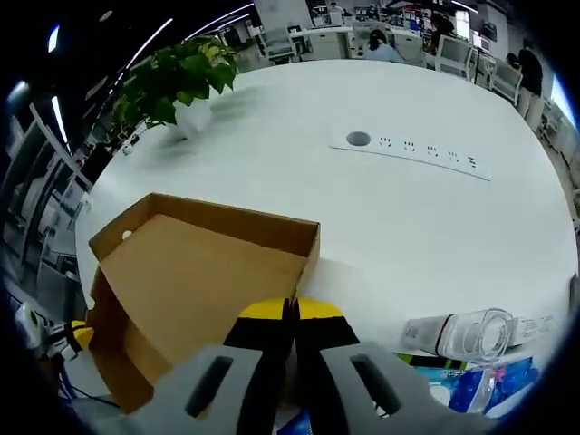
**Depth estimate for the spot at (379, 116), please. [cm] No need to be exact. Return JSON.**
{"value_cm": 31}

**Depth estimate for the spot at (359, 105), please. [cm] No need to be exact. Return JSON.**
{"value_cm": 34}

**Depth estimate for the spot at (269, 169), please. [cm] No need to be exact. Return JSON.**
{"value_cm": 30}

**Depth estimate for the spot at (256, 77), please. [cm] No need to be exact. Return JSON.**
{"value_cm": 64}

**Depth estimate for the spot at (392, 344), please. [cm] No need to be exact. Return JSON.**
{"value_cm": 13}

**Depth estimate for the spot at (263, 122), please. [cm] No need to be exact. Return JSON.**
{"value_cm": 39}

